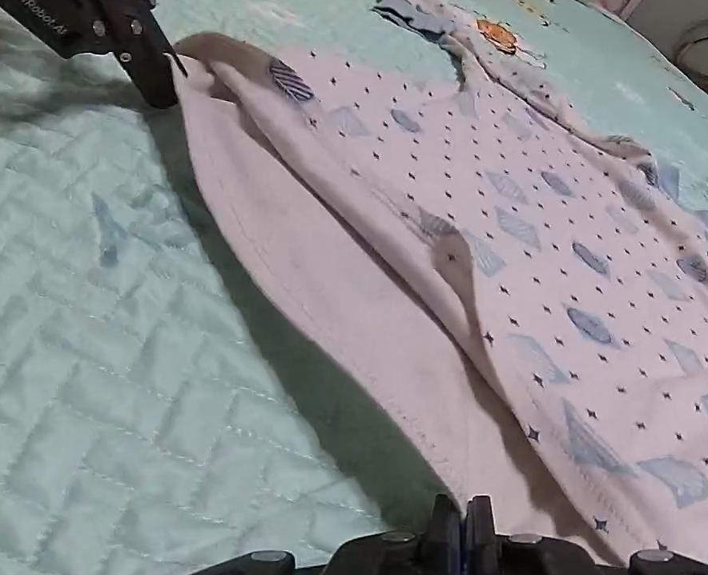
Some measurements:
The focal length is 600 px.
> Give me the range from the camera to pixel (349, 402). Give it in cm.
Somewhere near 17.1 cm.
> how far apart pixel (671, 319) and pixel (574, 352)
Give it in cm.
About 12.1 cm apart.
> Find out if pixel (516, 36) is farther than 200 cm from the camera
no
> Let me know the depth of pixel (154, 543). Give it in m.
It's 0.129 m away.
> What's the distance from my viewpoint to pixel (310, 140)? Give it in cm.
About 23.0 cm.
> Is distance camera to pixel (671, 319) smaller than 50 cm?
yes
